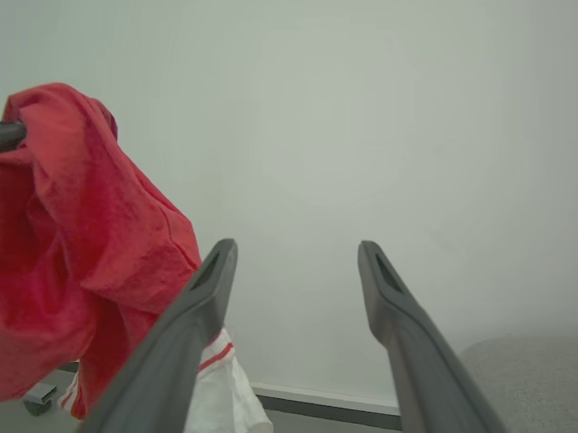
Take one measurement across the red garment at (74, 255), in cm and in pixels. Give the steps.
True size ≈ 15.7 cm
Endpoints: (63, 362), (91, 99)
Apparent size = √((91 - 63)² + (362 - 99)²) = 264 px
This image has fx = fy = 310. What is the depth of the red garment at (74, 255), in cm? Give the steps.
Distance = focal length · true size / apparent size = 310 · 15.7 / 264 = 18.4 cm
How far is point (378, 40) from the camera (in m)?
0.478
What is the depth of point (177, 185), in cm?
63.3
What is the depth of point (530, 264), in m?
0.515
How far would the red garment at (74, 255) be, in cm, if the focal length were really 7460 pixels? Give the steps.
Distance = focal length · true size / apparent size = 7460 · 15.7 / 264 = 443.6 cm
